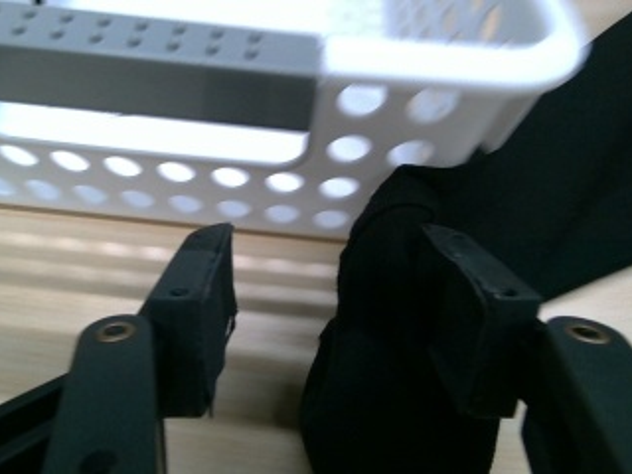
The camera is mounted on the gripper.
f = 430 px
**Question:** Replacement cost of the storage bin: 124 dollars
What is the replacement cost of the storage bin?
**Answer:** 124 dollars

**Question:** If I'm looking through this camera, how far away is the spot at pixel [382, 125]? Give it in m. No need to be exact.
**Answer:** 0.09 m.

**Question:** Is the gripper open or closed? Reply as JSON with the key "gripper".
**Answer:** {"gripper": "open"}

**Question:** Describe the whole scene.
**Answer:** A white plastic basket with round holes and a grey handle sits on a light wood-look surface. Black fabric lies beside it and stretches toward the right edge of the view. The dark fingers of a gripper reach in from the bottom, with the fabric at the right finger.

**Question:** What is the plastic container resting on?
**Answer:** A light wood-look surface

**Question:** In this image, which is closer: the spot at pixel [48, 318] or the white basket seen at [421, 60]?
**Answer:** The white basket seen at [421, 60].

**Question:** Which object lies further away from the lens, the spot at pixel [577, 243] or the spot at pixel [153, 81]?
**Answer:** The spot at pixel [577, 243].

